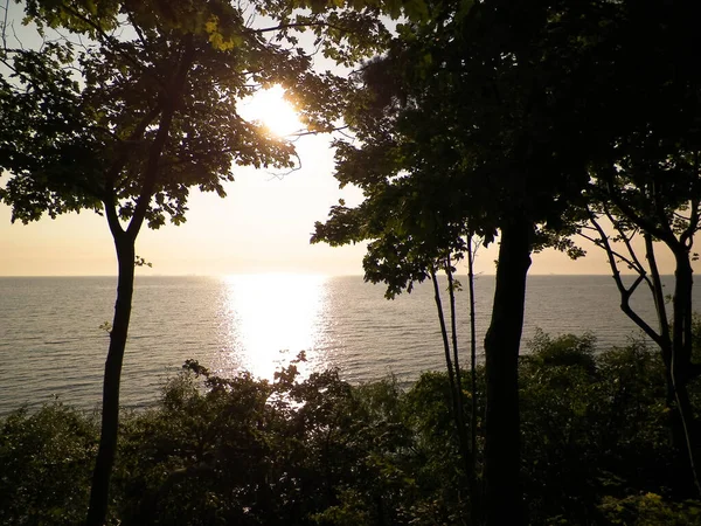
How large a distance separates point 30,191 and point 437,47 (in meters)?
7.57

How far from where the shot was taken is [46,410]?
921 inches

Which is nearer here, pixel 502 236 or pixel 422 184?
pixel 422 184

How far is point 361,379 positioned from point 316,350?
2537 centimetres

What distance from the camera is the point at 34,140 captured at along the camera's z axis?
265 inches

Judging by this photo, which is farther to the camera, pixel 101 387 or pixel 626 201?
pixel 101 387

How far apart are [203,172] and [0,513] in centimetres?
1402

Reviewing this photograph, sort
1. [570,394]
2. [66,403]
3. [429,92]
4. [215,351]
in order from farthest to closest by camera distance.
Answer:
[215,351] → [66,403] → [570,394] → [429,92]

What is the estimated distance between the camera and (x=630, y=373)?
69.4 feet

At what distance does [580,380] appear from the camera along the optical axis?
78.0 feet

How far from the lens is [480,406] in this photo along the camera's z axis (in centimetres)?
1688

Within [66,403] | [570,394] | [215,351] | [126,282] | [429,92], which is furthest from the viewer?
[215,351]

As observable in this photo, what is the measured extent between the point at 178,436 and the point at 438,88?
10.7m

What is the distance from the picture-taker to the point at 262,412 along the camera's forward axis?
10914mm

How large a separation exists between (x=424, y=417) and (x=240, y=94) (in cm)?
1603

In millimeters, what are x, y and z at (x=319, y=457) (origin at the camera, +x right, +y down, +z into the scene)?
(-811, 5098, 10508)

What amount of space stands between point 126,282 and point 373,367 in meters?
52.2

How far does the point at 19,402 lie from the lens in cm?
3962

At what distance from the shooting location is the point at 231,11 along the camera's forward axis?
481 centimetres

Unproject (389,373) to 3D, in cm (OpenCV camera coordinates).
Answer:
(519, 1465, 5322)

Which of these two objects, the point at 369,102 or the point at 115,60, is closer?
the point at 115,60

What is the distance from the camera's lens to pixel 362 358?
63750mm

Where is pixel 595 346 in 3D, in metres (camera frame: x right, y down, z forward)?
(39.71, 13.55, 65.06)
